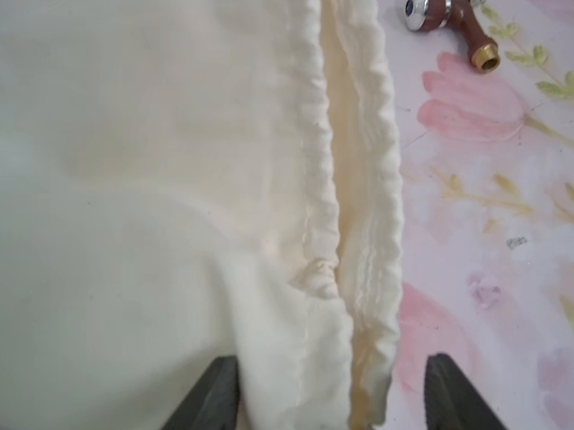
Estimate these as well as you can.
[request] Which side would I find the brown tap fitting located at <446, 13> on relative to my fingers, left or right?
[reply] right
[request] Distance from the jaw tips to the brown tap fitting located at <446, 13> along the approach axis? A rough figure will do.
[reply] 34 centimetres
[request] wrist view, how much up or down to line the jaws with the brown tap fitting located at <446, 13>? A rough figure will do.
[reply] 4 centimetres up
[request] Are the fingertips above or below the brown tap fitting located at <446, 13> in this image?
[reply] below
